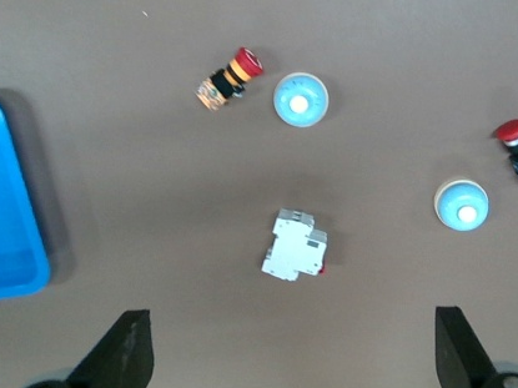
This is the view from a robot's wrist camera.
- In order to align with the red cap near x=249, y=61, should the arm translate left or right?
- Left
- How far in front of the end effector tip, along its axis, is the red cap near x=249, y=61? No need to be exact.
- 39 cm
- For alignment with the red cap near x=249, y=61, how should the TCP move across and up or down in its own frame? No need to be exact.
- Left: 7 cm and up: 10 cm
